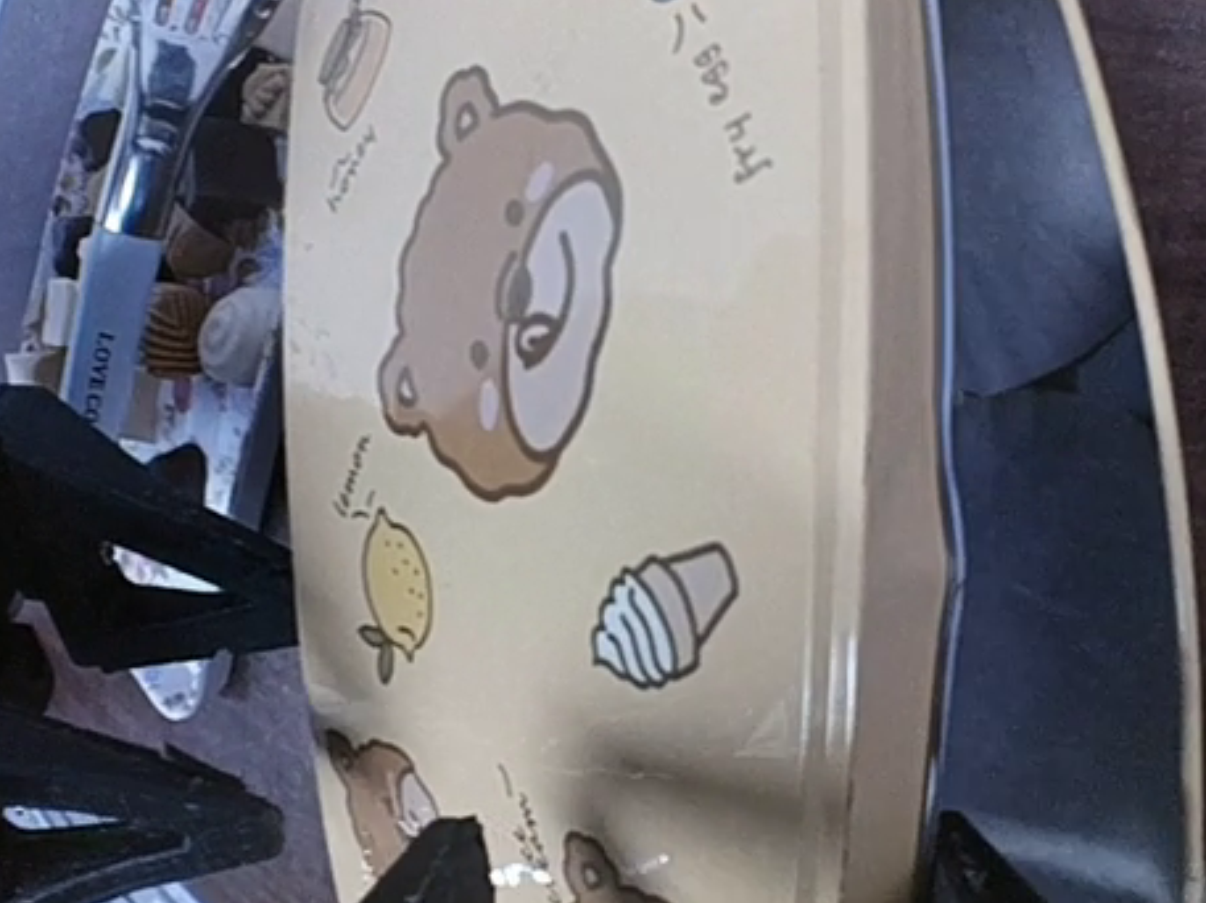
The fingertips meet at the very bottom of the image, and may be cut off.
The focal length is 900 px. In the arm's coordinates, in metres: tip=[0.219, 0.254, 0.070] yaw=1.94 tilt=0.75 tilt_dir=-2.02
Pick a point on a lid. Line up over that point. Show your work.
Lid: pixel (589, 283)
Where the gripper would land: (695, 862)
Offset right in the picture: about -0.008 m
Offset up in the picture: about 0.066 m
Picture right, in the arm's axes = (cos(yaw), sin(yaw)) = (cos(1.94), sin(1.94)) = (-0.361, 0.933)
Picture up, in the arm's axes = (-sin(yaw), cos(yaw)) = (-0.933, -0.361)
Move = offset right * picture right + offset up * picture up = -0.008 * (-0.361, 0.933) + 0.066 * (-0.933, -0.361) = (-0.059, -0.031) m
New position = tip + move = (0.219, 0.254) + (-0.059, -0.031) = (0.160, 0.223) m
Length of the move = sqrt((-0.059)^2 + (-0.031)^2) = 0.067 m
Lined up before the move (within 0.02 m)? 0.067 >= 0.02, so no
